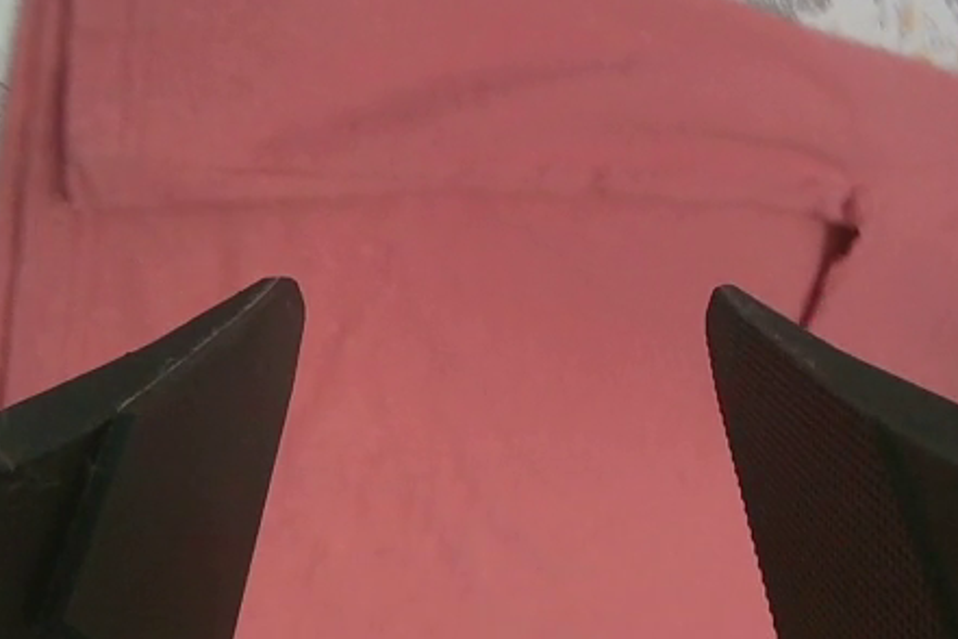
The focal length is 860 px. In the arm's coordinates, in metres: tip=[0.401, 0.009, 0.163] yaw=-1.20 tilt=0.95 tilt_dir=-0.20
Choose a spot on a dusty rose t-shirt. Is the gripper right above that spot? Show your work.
Dusty rose t-shirt: pixel (505, 144)
Spot straight below the gripper: (225, 206)
Gap right in the image ≈ 0.105 m
Gap up in the image ≈ 0.016 m
Image right, in the arm's axes = (cos(yaw), sin(yaw)) = (cos(-1.20), sin(-1.20)) = (0.362, -0.932)
Image up, in the arm's axes = (-sin(yaw), cos(yaw)) = (0.932, 0.362)
Move = gap right × image right + gap up × image up = 0.105 × (0.362, -0.932) + 0.016 × (0.932, 0.362) = (0.053, -0.092) m
New position = tip + move = (0.401, 0.009) + (0.053, -0.092) = (0.454, -0.083) m
Length of the move = √(0.053² + (-0.092)²) = 0.106 m
Lined up (within 0.02 m)? 0.106 ≥ 0.02, so no
